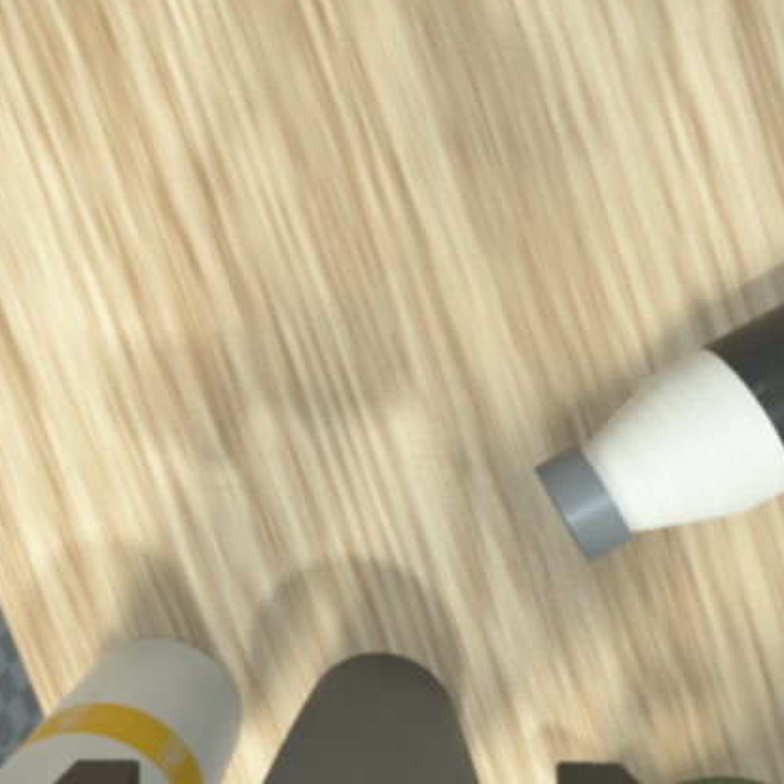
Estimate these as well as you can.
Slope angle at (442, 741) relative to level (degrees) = 85
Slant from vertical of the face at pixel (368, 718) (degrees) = 4
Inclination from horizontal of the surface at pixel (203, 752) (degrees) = 90
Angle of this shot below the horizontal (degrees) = 84
